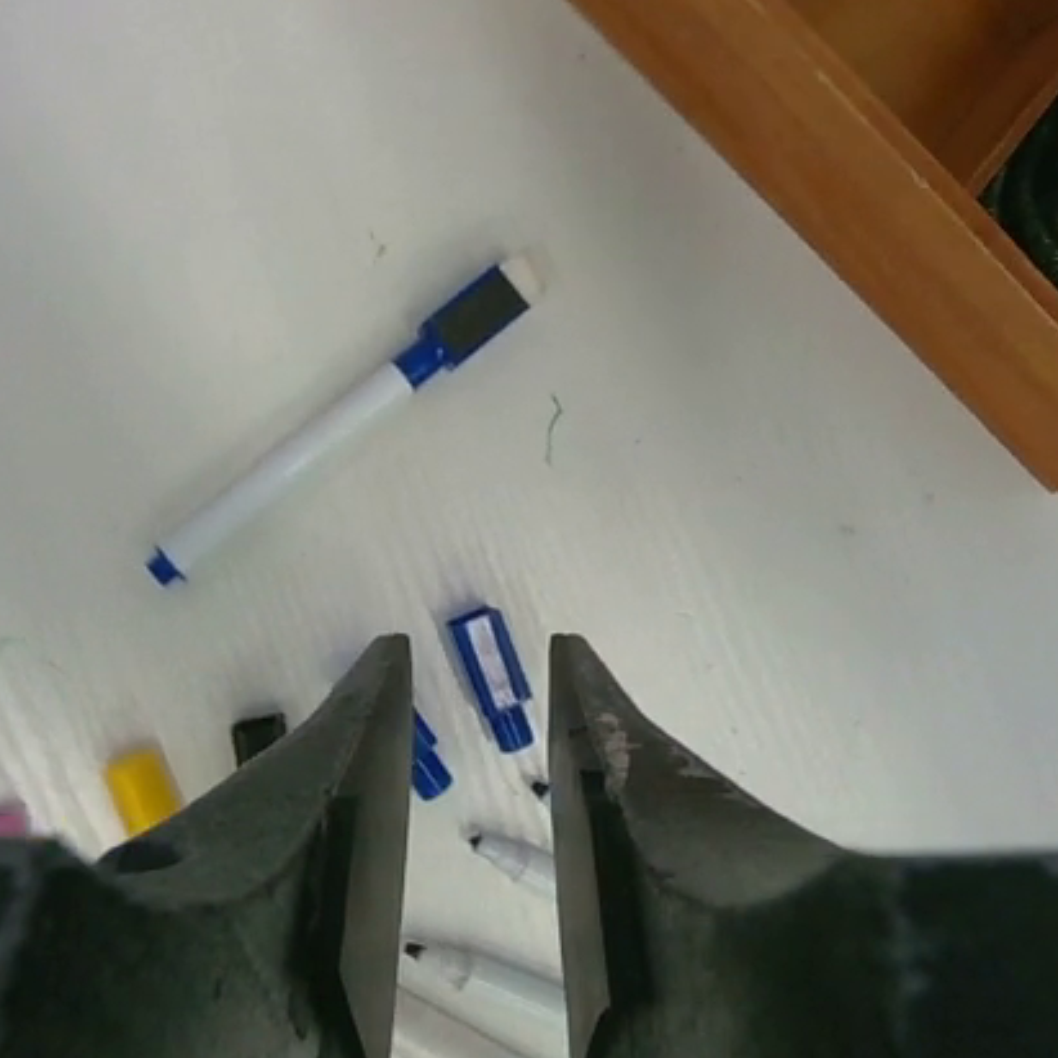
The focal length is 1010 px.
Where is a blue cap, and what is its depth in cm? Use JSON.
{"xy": [487, 655], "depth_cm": 23.8}
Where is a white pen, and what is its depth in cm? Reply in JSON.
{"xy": [526, 863], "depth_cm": 23.6}
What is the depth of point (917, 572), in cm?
26.7
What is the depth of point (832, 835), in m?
0.26
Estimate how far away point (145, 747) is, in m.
0.23
